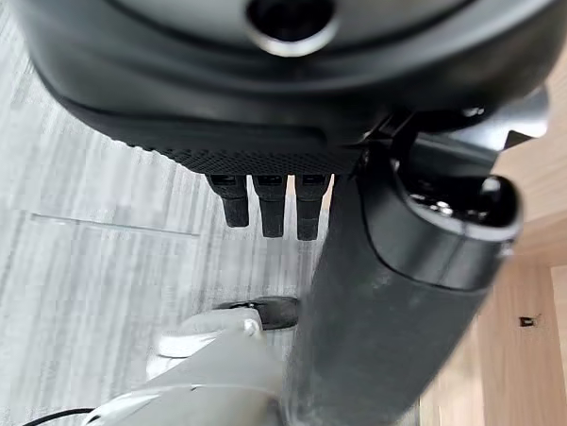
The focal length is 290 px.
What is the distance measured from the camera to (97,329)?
0.532 m

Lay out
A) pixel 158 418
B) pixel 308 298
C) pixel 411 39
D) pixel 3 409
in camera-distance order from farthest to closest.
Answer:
1. pixel 3 409
2. pixel 158 418
3. pixel 308 298
4. pixel 411 39

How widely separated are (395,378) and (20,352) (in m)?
0.678

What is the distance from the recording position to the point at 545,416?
55.6 centimetres

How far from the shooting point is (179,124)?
6.0 centimetres

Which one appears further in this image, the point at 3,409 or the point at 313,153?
the point at 3,409

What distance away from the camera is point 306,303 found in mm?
88

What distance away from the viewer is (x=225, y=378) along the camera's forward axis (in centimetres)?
20.2

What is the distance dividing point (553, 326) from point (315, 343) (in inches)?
33.14

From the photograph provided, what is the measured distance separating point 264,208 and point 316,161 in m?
0.081

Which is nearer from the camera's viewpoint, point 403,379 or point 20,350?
point 403,379

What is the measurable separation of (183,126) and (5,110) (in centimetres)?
79.0

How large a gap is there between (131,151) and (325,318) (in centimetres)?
66.6

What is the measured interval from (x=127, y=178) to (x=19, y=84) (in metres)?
0.301

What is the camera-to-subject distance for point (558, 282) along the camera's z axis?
2.061 ft

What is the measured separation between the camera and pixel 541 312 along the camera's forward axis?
0.617 metres

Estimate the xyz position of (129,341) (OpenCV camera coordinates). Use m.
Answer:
(-0.282, 0.237, 0.536)

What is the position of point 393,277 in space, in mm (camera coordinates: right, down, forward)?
(21, 12, 54)

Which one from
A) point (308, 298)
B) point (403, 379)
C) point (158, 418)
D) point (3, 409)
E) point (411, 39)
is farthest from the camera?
point (3, 409)

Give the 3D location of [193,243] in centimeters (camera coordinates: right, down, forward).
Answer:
(-18.5, 6.3, 60.2)

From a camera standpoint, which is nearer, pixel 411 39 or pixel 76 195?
pixel 411 39

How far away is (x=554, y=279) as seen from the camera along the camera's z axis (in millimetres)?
639

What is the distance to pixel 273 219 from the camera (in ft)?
0.540
